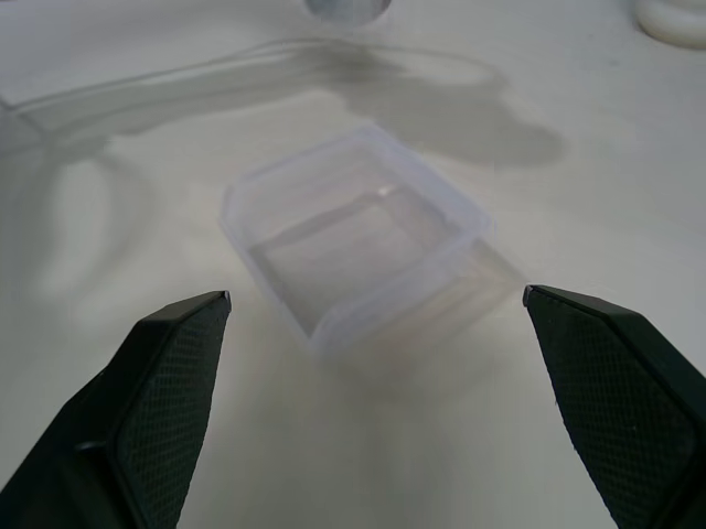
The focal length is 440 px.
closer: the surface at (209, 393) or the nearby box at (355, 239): The surface at (209, 393)
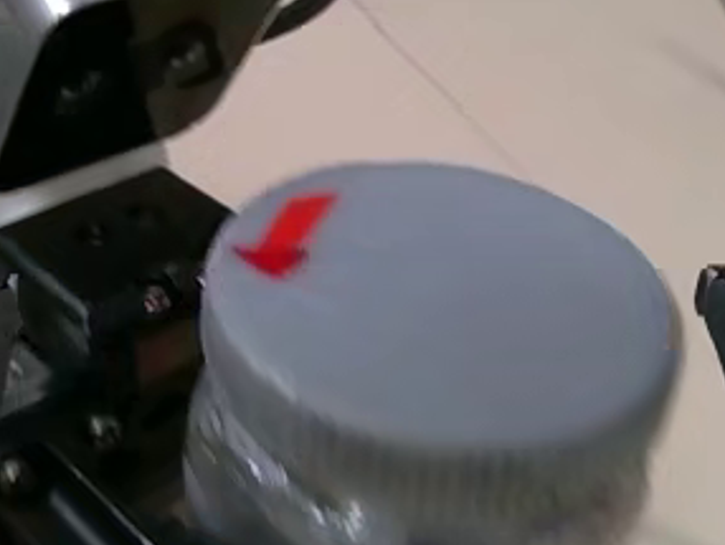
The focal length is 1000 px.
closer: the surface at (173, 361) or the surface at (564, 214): The surface at (564, 214)
